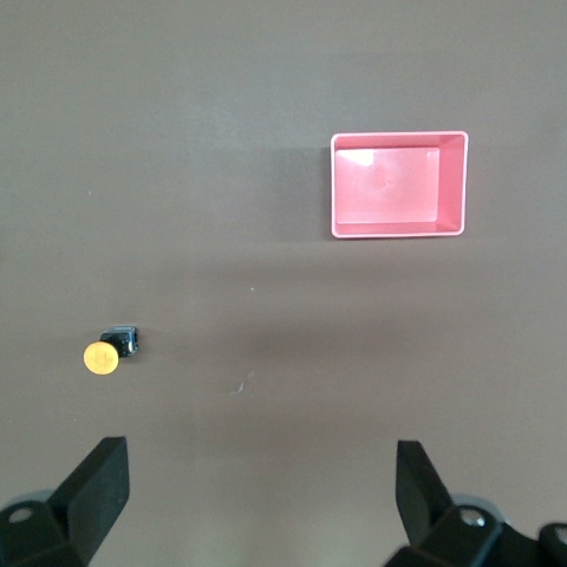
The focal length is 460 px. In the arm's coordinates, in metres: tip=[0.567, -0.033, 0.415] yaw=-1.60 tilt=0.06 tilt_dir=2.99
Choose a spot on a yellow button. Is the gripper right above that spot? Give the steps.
Yellow button: pixel (100, 354)
Spot straight below the gripper: (287, 275)
Error right in the picture ≈ -0.211 m
Error up in the picture ≈ -0.077 m
Picture right, in the arm's axes = (cos(yaw), sin(yaw)) = (cos(-1.60), sin(-1.60)) = (-0.029, -1.000)
Picture up, in the arm's axes = (-sin(yaw), cos(yaw)) = (1.000, -0.029)
Move = error right × picture right + error up × picture up = -0.211 × (-0.029, -1.000) + (-0.077) × (1.000, -0.029) = (-0.071, 0.213) m
Target = tip + move = (0.567, -0.033) + (-0.071, 0.213) = (0.496, 0.180) m
Distance to move = √((-0.071)² + 0.213²) = 0.225 m
Lined up (within 0.02 m)? 0.225 ≥ 0.02, so no
